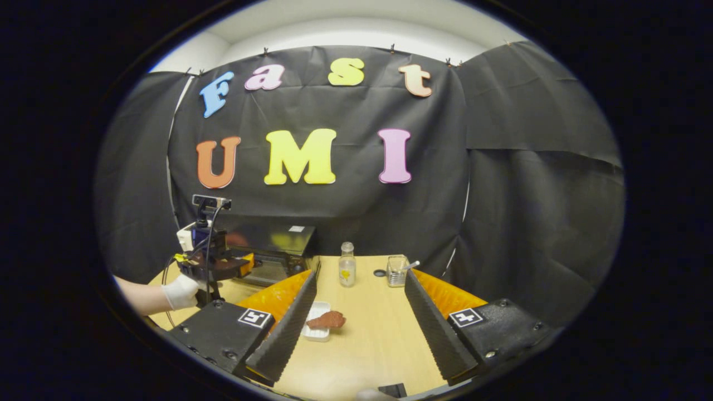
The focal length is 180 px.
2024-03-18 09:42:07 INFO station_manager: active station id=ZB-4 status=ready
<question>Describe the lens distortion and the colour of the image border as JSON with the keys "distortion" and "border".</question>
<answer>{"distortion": "fisheye", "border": "black"}</answer>
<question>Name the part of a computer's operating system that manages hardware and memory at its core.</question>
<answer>The kernel</answer>
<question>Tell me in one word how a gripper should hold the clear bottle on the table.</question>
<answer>Gently</answer>
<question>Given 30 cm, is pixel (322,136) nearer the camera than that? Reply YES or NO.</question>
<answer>NO.</answer>
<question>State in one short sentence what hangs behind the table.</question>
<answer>Black cloth decorated with colourful letters hangs behind the table.</answer>
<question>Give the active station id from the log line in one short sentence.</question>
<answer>The active station id is ZB-4.</answer>
